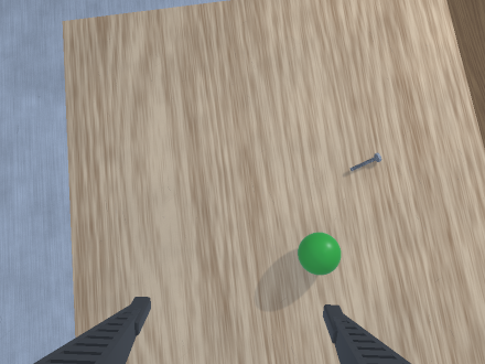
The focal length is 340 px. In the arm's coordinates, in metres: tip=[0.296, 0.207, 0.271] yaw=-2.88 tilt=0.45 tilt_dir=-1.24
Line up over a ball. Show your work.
Ball: at (319, 254)
Going straight down, the gripper lands at: (244, 284)
Gap right in the image ≈ 0.065 m
Gap up in the image ≈ 0.031 m
Image right, in the arm's axes = (cos(yaw), sin(yaw)) = (cos(-2.88), sin(-2.88)) = (-0.966, -0.259)
Image up, in the arm's axes = (-sin(yaw), cos(yaw)) = (0.259, -0.966)
Move = gap right * image right + gap up * image up = 0.065 * (-0.966, -0.259) + 0.031 * (0.259, -0.966) = (-0.055, -0.047) m
Target = tip + move = (0.296, 0.207) + (-0.055, -0.047) = (0.241, 0.160) m
Length of the move = sqrt((-0.055)^2 + (-0.047)^2) = 0.072 m
Lined up before moving (within 0.02 m)? 0.072 >= 0.02, so no
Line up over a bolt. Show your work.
Bolt: at (375, 158)
Going straight down, the gripper lands at: (244, 284)
Gap right in the image ≈ 0.129 m
Gap up in the image ≈ 0.132 m
Image right, in the arm's axes = (cos(yaw), sin(yaw)) = (cos(-2.88), sin(-2.88)) = (-0.966, -0.259)
Image up, in the arm's axes = (-sin(yaw), cos(yaw)) = (0.259, -0.966)
Move = gap right * image right + gap up * image up = 0.129 * (-0.966, -0.259) + 0.132 * (0.259, -0.966) = (-0.090, -0.161) m
Target = tip + move = (0.296, 0.207) + (-0.090, -0.161) = (0.206, 0.046) m
Length of the move = sqrt((-0.090)^2 + (-0.161)^2) = 0.184 m
Lined up before moving (within 0.02 m)? 0.184 >= 0.02, so no
